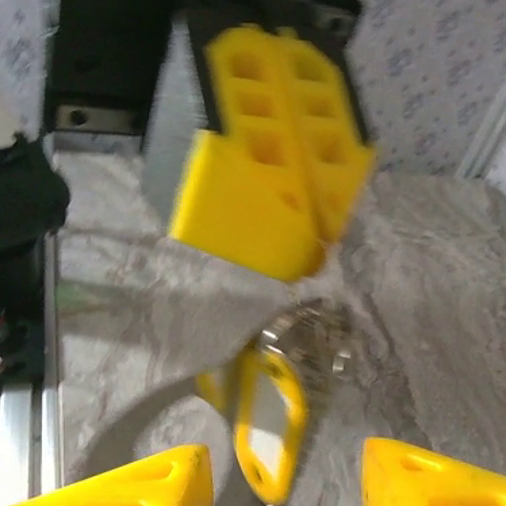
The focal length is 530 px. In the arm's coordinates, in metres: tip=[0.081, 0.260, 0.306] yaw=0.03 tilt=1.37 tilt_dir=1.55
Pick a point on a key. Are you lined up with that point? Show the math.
Key: at (268, 416)
Where the gripper would land if lowered straight down: below the picture
Gap right in the picture ≈ 0.001 m
Gap up in the picture ≈ 0.028 m
Picture right, in the arm's axes = (cos(yaw), sin(yaw)) = (cos(0.03), sin(0.03)) = (1.000, 0.030)
Picture up, in the arm's axes = (-sin(yaw), cos(yaw)) = (-0.030, 1.000)
Move = gap right × picture right + gap up × picture up = 0.001 × (1.000, 0.030) + 0.028 × (-0.030, 1.000) = (0.000, 0.028) m
Goal = tip + move = (0.081, 0.260) + (0.000, 0.028) = (0.081, 0.288) m
Length of the move = √(0.000² + 0.028²) = 0.028 m
Lined up (within 0.02 m)? 0.028 ≥ 0.02, so no
